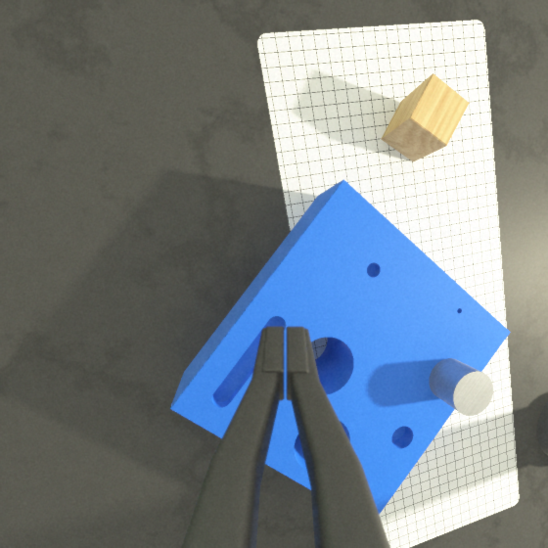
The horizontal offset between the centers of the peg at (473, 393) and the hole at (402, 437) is 0.058 metres.
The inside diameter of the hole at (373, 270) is 0.010 metres.
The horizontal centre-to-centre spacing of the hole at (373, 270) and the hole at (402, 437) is 0.134 metres.
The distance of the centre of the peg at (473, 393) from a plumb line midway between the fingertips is 0.151 metres.
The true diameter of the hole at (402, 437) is 0.019 metres.
